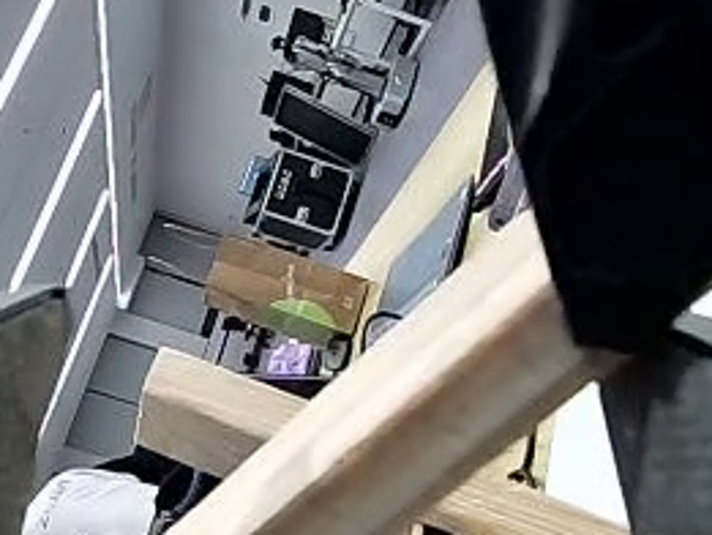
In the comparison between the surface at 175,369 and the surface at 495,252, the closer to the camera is the surface at 495,252.
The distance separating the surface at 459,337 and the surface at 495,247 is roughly 1.4 cm.
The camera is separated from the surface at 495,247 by 9.7 cm.
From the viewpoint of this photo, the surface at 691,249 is 6.7 cm away.
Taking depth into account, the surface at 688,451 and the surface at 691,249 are 1.9 cm apart.
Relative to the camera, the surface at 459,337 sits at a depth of 8.8 cm.
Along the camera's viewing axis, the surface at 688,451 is 7.3 cm out.
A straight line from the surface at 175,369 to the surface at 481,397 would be 18.5 cm long.
